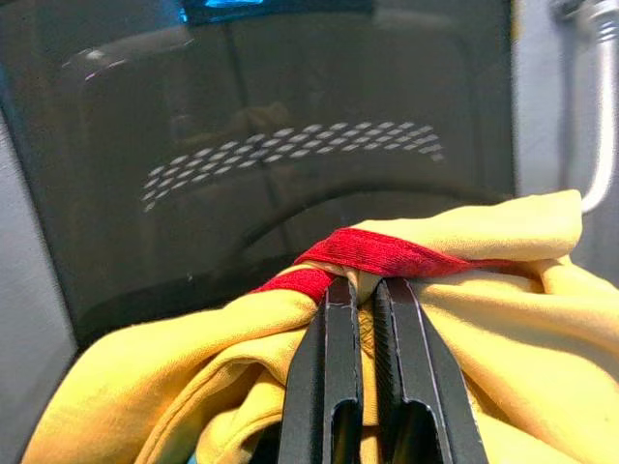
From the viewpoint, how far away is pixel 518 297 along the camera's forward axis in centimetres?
10.4

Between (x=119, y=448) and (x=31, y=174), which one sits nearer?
(x=119, y=448)

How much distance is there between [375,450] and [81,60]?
32.1 centimetres

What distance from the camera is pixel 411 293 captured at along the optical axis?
9.6 centimetres

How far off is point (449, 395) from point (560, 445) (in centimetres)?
4.3

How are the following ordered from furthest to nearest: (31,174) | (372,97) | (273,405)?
(372,97) → (31,174) → (273,405)

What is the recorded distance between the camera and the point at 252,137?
33.0 cm

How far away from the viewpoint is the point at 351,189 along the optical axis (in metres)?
0.37

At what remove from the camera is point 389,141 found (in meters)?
0.36

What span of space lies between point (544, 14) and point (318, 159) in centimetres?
42.2

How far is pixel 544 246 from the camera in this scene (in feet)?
0.35

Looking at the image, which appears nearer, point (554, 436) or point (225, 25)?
point (554, 436)

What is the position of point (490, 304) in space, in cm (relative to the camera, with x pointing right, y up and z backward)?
(4.7, -2.0, -10.4)

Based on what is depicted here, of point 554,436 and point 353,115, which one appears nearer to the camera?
point 554,436

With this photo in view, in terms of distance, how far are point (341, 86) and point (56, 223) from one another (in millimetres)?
254

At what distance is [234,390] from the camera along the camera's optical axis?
9.7 cm

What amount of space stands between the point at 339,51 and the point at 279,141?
8.9cm

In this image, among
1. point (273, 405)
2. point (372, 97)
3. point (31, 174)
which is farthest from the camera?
point (372, 97)

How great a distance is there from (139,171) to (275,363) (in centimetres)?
26.9

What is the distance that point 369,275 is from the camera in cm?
10.2

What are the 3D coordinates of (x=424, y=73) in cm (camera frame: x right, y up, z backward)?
(9.8, 13.8, -34.6)

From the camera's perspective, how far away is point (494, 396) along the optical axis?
0.10m

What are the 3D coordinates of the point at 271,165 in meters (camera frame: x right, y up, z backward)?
(-0.037, 0.056, -0.342)
